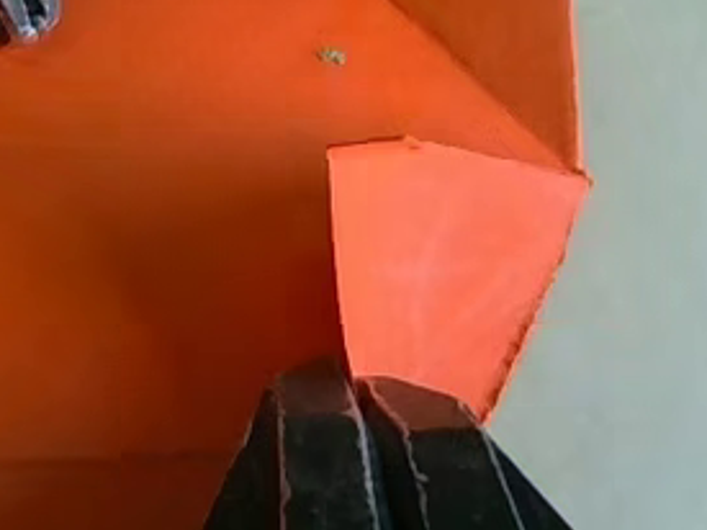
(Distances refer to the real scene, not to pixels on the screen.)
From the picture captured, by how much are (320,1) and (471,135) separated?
2.7 centimetres

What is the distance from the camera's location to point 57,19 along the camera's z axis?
0.393 ft

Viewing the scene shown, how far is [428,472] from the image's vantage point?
73 millimetres

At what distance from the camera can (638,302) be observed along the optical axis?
135mm

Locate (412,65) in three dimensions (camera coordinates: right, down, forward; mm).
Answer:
(8, -27, 136)

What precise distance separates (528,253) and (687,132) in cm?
5.1

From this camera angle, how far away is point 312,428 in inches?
3.04

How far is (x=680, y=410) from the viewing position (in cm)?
13.1

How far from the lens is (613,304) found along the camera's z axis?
0.13 metres

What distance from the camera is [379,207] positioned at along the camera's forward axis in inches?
3.95

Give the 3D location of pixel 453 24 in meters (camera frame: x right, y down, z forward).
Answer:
(0.014, -0.033, 0.140)

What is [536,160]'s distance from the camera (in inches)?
5.34

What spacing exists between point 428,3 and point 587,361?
53 millimetres

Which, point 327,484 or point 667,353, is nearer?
point 327,484

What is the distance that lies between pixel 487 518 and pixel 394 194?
41 mm

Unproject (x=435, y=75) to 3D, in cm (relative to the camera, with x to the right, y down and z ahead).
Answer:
(1.1, -2.5, 13.7)

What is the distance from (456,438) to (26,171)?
0.06m

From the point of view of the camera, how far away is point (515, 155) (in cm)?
13.5
